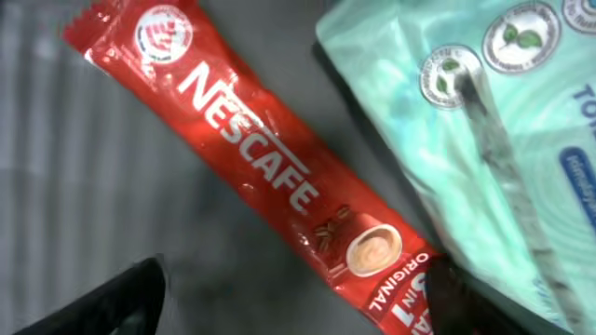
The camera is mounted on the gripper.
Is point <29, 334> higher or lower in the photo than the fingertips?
In the photo, point <29, 334> appears lower than the fingertips.

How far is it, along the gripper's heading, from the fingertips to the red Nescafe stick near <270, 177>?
About 12 mm, forward only.

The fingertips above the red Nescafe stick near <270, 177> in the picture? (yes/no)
No.

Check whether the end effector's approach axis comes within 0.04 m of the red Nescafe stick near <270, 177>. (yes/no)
yes

